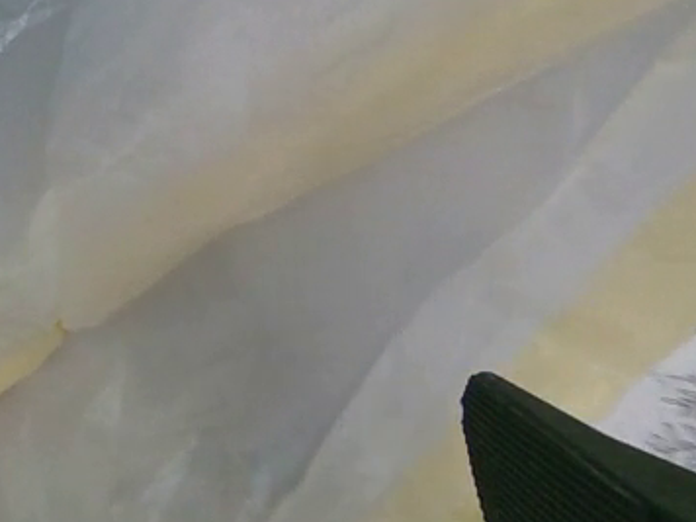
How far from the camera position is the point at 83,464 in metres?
0.269

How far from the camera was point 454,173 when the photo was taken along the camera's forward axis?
270 mm

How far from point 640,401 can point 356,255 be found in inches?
3.66

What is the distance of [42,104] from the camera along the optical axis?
0.208m

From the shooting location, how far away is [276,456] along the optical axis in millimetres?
260

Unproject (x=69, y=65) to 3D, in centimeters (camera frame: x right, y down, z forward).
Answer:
(-6.9, -4.9, 20.2)

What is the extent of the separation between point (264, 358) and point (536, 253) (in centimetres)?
9.0

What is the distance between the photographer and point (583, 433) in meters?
0.119

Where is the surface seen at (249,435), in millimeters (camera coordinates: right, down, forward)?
(-32, 55, 264)

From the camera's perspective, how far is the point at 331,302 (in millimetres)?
272

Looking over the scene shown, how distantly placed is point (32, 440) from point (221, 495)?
0.071 meters

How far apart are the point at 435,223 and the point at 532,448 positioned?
0.151 m

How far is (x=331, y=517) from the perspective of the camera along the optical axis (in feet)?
0.828

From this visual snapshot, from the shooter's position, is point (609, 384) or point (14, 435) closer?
point (609, 384)

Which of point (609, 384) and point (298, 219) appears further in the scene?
point (298, 219)

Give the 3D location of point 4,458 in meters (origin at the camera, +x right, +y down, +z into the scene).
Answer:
(-0.118, 0.068, 0.274)

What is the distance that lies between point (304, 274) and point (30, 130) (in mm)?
101

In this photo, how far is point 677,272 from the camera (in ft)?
0.843

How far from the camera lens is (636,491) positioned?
9.7 centimetres

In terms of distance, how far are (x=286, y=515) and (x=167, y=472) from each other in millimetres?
42
